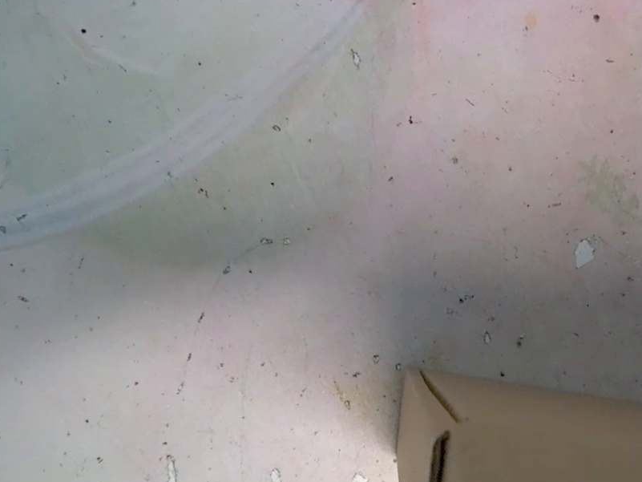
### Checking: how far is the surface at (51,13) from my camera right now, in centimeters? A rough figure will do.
29

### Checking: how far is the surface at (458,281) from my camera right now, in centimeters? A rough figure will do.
25

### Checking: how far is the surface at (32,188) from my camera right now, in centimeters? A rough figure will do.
28

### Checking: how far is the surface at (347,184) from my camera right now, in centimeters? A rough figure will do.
26

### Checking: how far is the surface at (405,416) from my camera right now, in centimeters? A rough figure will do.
22

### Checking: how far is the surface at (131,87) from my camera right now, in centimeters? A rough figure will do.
28

